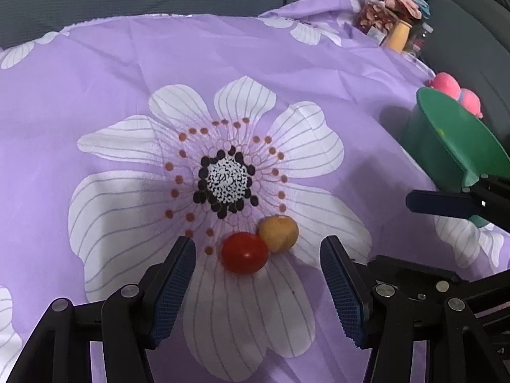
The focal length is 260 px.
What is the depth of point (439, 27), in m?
0.61
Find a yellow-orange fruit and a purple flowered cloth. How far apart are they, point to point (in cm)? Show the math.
Yellow-orange fruit: at (278, 234), depth ≈ 16.1 cm
Purple flowered cloth: at (95, 87), depth ≈ 20.8 cm
Offset across the image ≈ 21.5 cm
Depth offset = 20.8 − 16.1 = 4.7 cm
Straight-line distance = √(offset across the image² + depth offset²) = √(21.5² + 4.7²) = 22.0 cm
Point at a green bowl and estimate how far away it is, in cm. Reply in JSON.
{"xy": [454, 141], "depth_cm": 32.5}
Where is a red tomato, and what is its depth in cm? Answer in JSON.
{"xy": [244, 253], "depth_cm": 14.7}
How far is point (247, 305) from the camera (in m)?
0.14
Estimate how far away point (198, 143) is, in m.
0.18
